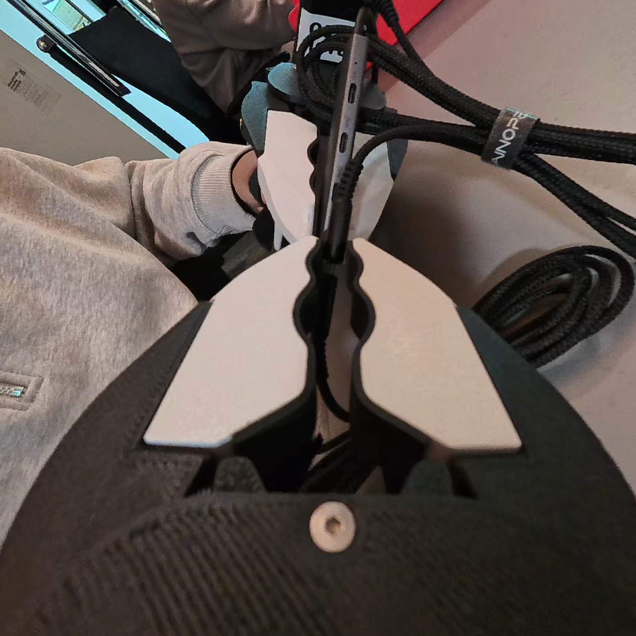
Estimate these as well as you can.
Question: does the camera sit more than 9 cm from pixel <248, 138>
Write 1 for yes and 0 for no.
Answer: 1

Question: Tell me whether pixel <419, 462> is closer to the camera than pixel <360, 110>. Write 1 for yes and 0 for no.
Answer: 1

Question: What margin of depth does pixel <212, 269> have over pixel <9, 338>? Measure in cm.
Answer: by 20.0 cm

Question: Quick one: pixel <564, 111> or pixel <110, 145>, which is farther out from the camera?
Answer: That's pixel <110, 145>.

Question: How far would I have to move to get from pixel <564, 111> to pixel <419, 462> in a straight line? Measure in cm.
Answer: The distance is about 22.6 cm.

Question: how far is pixel <360, 110> from pixel <248, 138> in real life
Measure in cm.
Answer: 6.1 cm

